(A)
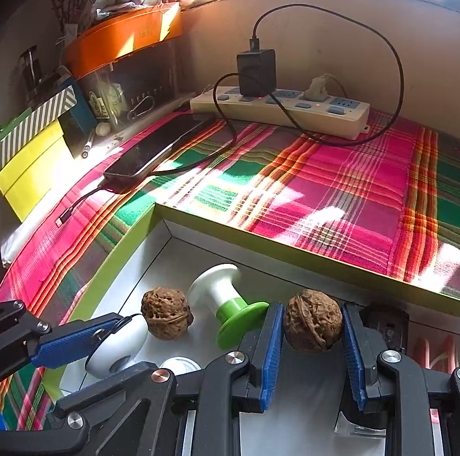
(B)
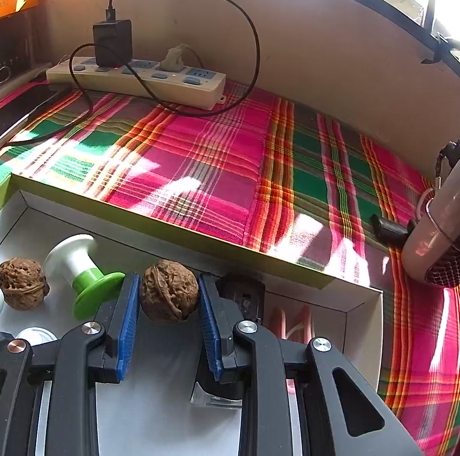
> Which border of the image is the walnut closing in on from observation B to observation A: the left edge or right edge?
right edge
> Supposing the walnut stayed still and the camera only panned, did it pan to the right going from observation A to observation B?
yes
